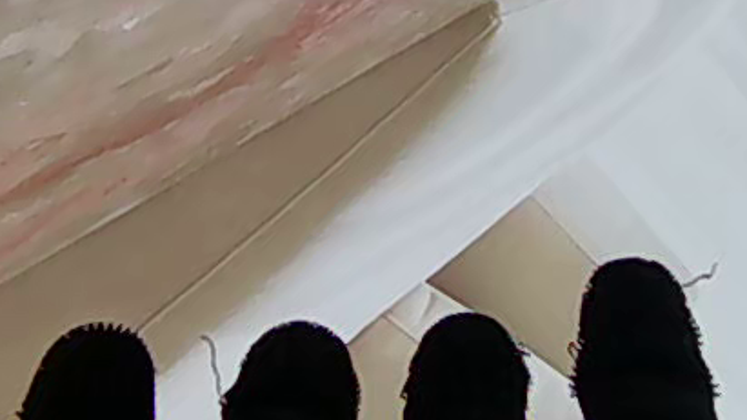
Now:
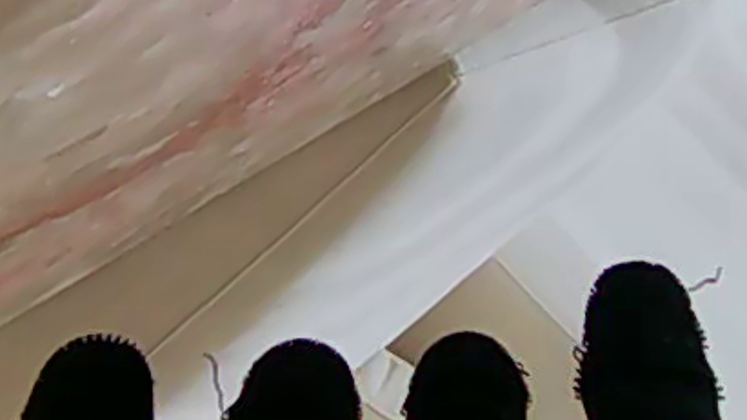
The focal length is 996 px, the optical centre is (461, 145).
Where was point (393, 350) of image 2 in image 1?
[434, 283]
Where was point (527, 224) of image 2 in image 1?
[565, 165]
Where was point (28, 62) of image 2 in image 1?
out of view
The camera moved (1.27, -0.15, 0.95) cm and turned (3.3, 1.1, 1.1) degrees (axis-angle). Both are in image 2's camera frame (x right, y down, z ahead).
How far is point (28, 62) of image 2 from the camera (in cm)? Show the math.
Match in image 1: out of view, so can't triangulate
Depth ≈ 26.6 cm
